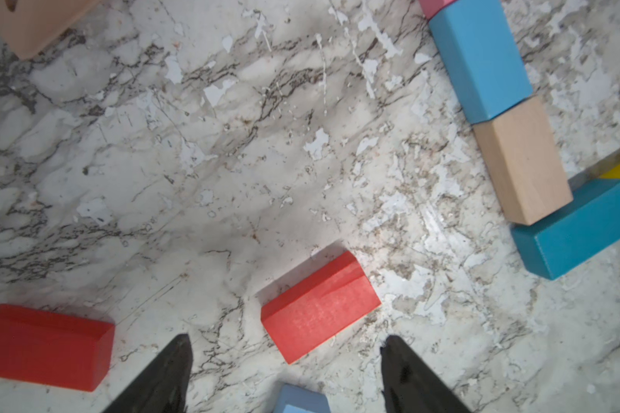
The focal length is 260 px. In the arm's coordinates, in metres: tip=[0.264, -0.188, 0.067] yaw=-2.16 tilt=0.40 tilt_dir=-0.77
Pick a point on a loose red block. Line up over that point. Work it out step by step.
Loose red block: pixel (320, 307)
Spot straight below the gripper: (277, 281)
Gap right in the image ~ 0.023 m
Gap up in the image ~ -0.007 m
Image right, in the arm's axes = (cos(yaw), sin(yaw)) = (cos(-2.16), sin(-2.16)) = (-0.556, -0.831)
Image up, in the arm's axes = (-sin(yaw), cos(yaw)) = (0.831, -0.556)
Move = gap right * image right + gap up * image up = 0.023 * (-0.556, -0.831) + (-0.007) * (0.831, -0.556) = (-0.019, -0.015) m
New position = tip + move = (0.264, -0.188) + (-0.019, -0.015) = (0.245, -0.203) m
Distance to move = sqrt((-0.019)**2 + (-0.015)**2) = 0.024 m
Lined up already (within 0.02 m)? 0.024 >= 0.02, so no
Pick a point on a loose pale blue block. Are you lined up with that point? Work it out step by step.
Loose pale blue block: pixel (299, 409)
Spot straight below the gripper: (277, 281)
Gap right in the image ~ 0.012 m
Gap up in the image ~ -0.063 m
Image right, in the arm's axes = (cos(yaw), sin(yaw)) = (cos(-2.16), sin(-2.16)) = (-0.556, -0.831)
Image up, in the arm's axes = (-sin(yaw), cos(yaw)) = (0.831, -0.556)
Move = gap right * image right + gap up * image up = 0.012 * (-0.556, -0.831) + (-0.063) * (0.831, -0.556) = (-0.059, 0.025) m
New position = tip + move = (0.264, -0.188) + (-0.059, 0.025) = (0.205, -0.163) m
Distance to move = sqrt((-0.059)**2 + 0.025**2) = 0.064 m
Lined up (within 0.02 m)? 0.064 >= 0.02, so no
